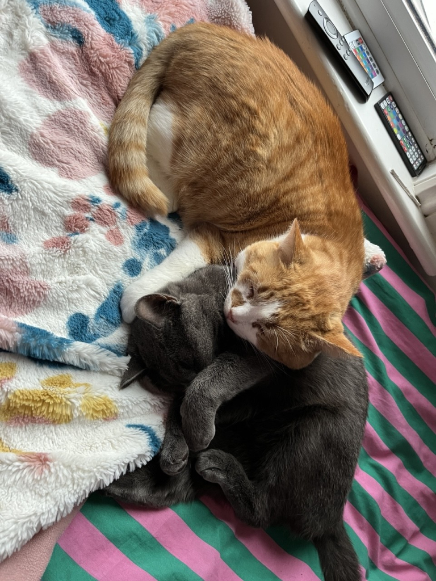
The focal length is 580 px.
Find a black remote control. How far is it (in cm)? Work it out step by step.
Pixel: (401, 135)
Opposite edges: (382, 97), (420, 172)
Size in pixels = √((420 - 382)² + (172 - 97)²) = 84 px
True size ≈ 11.5 cm
Depth = focal length × true size / size in pixels = 580 × 11.5 / 84 = 79.4 cm
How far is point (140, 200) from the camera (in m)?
0.596
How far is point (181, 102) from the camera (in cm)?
61.8
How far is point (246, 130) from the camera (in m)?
0.603
